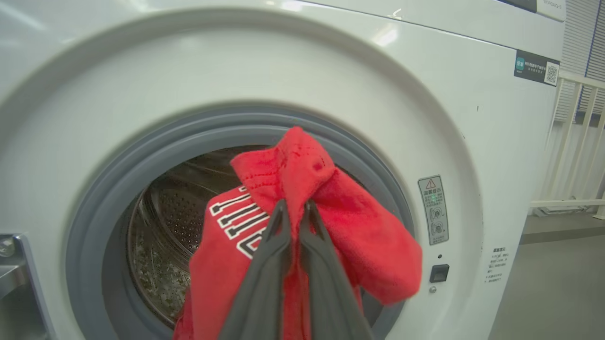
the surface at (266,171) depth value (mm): 116
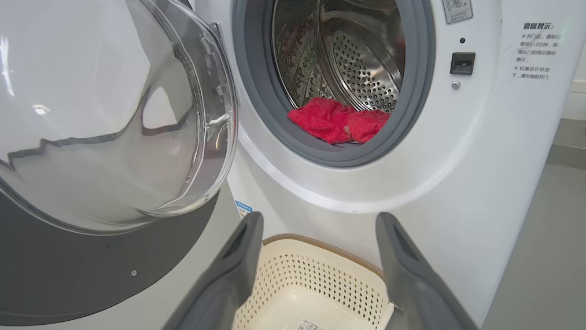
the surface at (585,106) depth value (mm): 941
